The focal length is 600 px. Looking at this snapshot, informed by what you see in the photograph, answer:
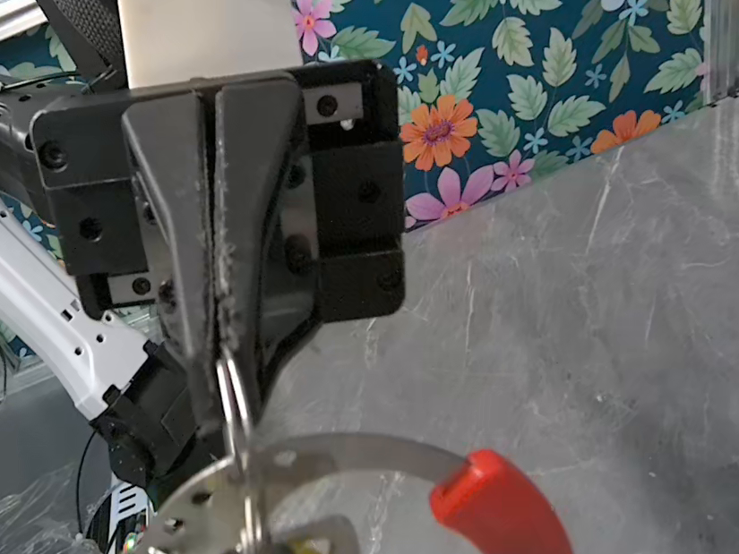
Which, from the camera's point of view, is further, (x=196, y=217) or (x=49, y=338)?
(x=49, y=338)

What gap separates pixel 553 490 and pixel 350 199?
374 mm

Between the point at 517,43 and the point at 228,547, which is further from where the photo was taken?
the point at 517,43

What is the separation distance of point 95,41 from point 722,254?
0.60 metres

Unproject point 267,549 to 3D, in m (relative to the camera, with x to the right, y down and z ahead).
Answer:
(-0.014, 0.035, 0.084)

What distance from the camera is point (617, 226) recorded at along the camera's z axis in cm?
69.4

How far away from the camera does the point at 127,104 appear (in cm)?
14.6

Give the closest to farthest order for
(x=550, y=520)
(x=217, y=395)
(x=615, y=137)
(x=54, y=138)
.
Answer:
1. (x=217, y=395)
2. (x=550, y=520)
3. (x=54, y=138)
4. (x=615, y=137)

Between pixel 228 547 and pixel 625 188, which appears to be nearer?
pixel 228 547

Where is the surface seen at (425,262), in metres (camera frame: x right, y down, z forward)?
(0.059, -0.018, 0.724)

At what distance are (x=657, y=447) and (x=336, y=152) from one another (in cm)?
41.2

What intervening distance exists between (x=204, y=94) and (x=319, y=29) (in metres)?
0.59

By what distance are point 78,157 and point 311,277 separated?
70 mm

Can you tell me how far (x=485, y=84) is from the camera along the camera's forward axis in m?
0.80

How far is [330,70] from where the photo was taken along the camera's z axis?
0.562 ft

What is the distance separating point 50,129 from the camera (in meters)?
0.14

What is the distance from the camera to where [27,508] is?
556 millimetres

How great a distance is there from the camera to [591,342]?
58.4cm

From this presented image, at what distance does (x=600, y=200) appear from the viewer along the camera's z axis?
0.73 m

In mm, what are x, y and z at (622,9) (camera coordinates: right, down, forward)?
(305, -316, 806)

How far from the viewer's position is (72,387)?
42.4 centimetres

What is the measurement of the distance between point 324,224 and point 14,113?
0.21 meters

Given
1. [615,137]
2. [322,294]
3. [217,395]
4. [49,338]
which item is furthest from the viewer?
[615,137]
